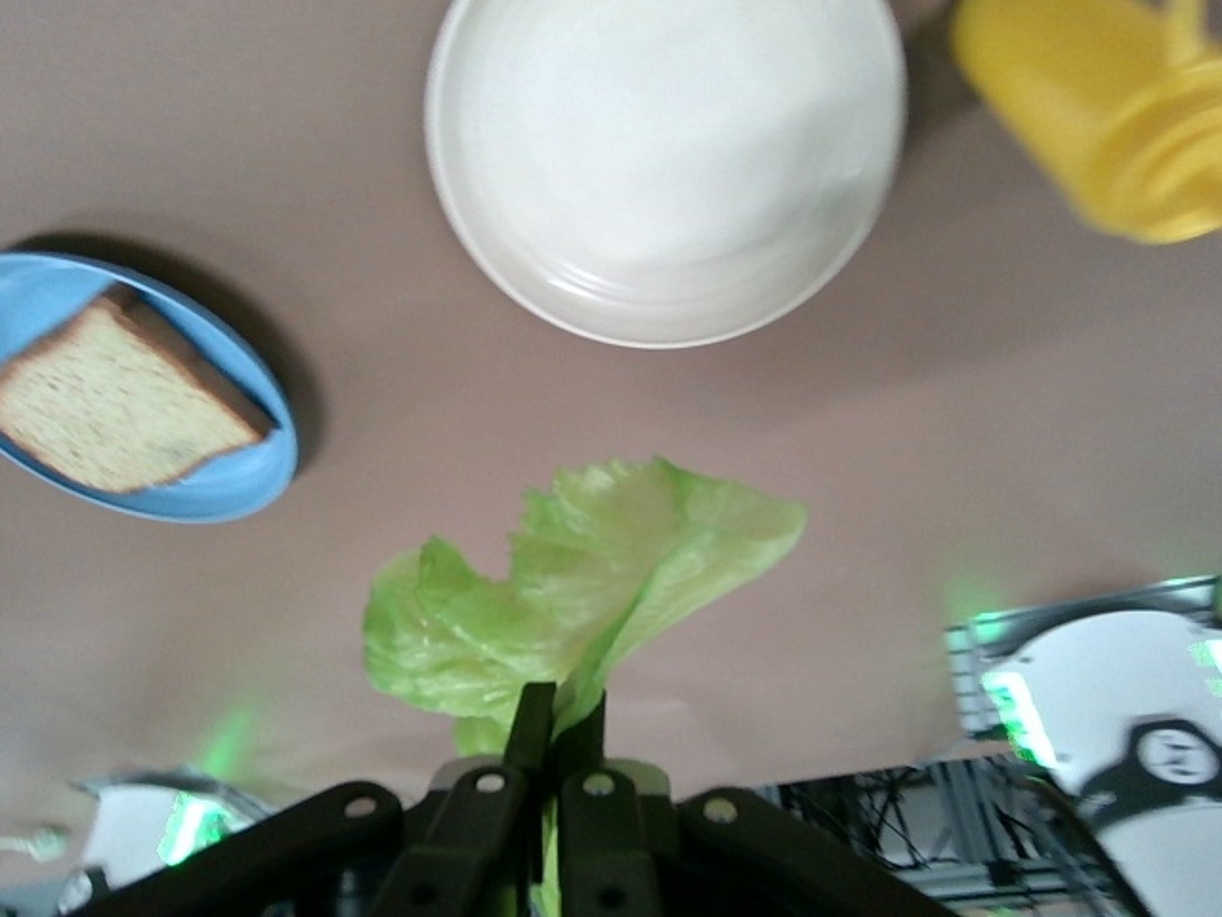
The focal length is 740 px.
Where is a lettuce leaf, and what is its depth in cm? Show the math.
Pixel: (575, 593)
Endpoints: (397, 697), (739, 483)
Span in the image = √((739 - 397)² + (697 - 483)²) = 403 px
Real span ≈ 8.7 cm
Distance = focal length × real span / span in the image = 740 × 8.7 / 403 = 16.0 cm
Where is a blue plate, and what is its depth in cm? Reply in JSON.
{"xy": [237, 490], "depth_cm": 48.3}
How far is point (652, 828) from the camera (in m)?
0.11
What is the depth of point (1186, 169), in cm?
18.2
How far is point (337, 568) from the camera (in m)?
0.58
